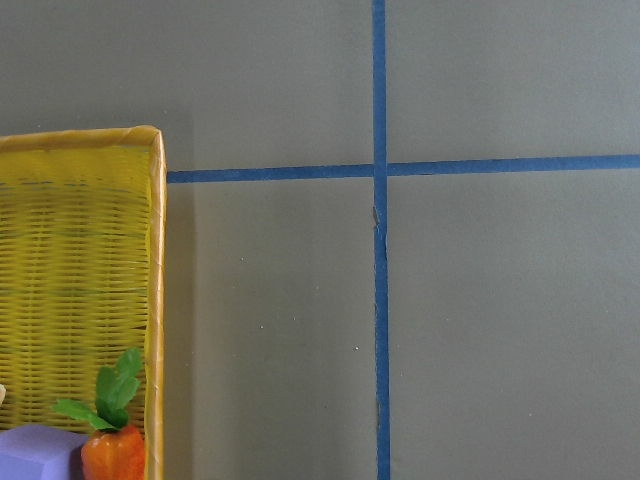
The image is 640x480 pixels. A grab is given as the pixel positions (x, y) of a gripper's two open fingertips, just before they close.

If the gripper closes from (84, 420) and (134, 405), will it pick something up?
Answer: No

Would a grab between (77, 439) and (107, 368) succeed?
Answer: Yes

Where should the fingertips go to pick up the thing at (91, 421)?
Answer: [[86, 425], [103, 385]]

